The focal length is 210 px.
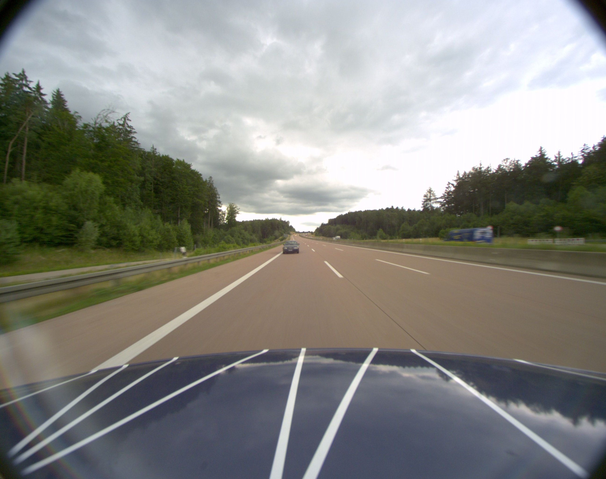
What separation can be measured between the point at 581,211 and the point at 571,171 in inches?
1434

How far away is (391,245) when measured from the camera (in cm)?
2355

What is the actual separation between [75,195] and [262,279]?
39916 mm

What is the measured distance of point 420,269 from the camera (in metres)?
10.5

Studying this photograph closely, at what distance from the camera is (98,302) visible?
586 cm

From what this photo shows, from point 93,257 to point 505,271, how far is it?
149 ft

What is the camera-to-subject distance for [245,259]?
733 inches

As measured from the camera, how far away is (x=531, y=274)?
8347 millimetres

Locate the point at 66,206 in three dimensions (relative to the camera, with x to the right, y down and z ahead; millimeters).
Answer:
(-31809, -4714, 28524)

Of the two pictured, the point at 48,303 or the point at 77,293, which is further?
the point at 77,293

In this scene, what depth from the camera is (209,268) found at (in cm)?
1238

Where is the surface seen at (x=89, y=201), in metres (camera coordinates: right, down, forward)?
(-32.11, -6.00, 31.77)

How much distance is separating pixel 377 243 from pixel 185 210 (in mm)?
70104

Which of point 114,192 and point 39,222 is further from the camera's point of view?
point 114,192

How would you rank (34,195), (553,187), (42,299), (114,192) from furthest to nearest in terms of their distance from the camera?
(553,187) > (114,192) > (34,195) > (42,299)

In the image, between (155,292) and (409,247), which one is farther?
(409,247)

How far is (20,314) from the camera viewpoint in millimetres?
4490

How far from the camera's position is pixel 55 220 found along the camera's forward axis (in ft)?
86.8

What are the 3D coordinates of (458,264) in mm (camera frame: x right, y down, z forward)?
(8578, 1241, 11831)

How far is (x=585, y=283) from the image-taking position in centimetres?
671

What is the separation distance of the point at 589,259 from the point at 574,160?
9928 centimetres

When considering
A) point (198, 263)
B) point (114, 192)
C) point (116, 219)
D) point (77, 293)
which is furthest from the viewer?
point (114, 192)

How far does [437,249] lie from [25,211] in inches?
1699
